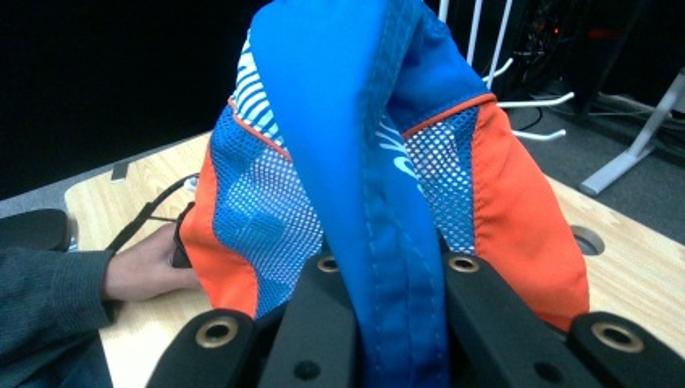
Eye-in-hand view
> Where along the depth axis is the point at (356, 41), counting from the camera?
3.2 inches from the camera.
> Depth reading at the point at (411, 322)?
2.7 inches, roughly.
> Along the viewing direction, how far away is the point at (637, 147)?
Depth: 60.4 inches.
> Measure the straight-line distance from the point at (411, 322) to the point at (304, 104).
It comes to 2.0 inches.
> Which has the lower depth value, the point at (191, 293) or the point at (304, 104)?
the point at (304, 104)
